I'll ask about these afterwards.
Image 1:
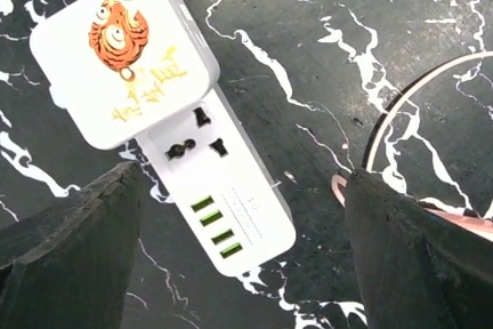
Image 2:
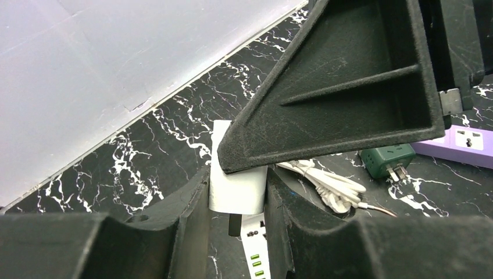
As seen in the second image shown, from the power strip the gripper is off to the left.
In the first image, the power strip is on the left.
